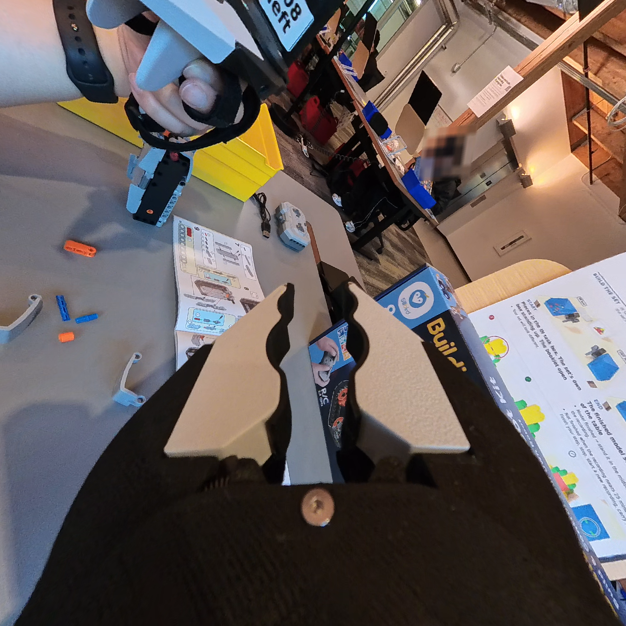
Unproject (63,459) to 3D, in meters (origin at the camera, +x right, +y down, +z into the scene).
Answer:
(-0.180, 0.106, 0.212)

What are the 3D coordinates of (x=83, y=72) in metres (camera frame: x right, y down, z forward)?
(-0.172, -0.181, 0.217)

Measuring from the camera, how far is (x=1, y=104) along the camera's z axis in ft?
0.728

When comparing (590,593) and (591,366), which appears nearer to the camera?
(590,593)

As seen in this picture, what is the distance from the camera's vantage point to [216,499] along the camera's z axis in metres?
0.052

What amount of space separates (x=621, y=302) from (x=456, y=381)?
41.0 cm

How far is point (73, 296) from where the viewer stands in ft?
0.877

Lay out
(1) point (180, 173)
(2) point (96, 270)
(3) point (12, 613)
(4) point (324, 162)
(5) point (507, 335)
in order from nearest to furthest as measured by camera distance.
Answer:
(3) point (12, 613) < (2) point (96, 270) < (1) point (180, 173) < (5) point (507, 335) < (4) point (324, 162)

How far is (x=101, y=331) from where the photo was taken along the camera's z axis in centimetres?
26.9

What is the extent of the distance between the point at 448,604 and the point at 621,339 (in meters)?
0.435

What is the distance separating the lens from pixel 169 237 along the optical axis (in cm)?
37.5

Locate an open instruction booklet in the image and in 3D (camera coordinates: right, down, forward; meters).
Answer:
[211,279], at (-0.132, -0.045, 0.376)

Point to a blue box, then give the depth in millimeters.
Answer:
[423,323], 314 millimeters

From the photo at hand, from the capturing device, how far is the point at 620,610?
19.1cm

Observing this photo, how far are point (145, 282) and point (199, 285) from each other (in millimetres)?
57

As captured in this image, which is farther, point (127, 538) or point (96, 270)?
point (96, 270)

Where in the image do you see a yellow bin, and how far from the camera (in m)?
[237, 162], 0.454 m

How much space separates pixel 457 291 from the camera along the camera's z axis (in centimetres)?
40.7

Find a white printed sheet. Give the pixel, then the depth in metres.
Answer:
(587, 392), 0.315 metres

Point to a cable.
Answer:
[262, 213]

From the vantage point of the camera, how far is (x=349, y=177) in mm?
3095

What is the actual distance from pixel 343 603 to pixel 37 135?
474mm

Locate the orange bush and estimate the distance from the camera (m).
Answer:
(66,336), 0.243 m
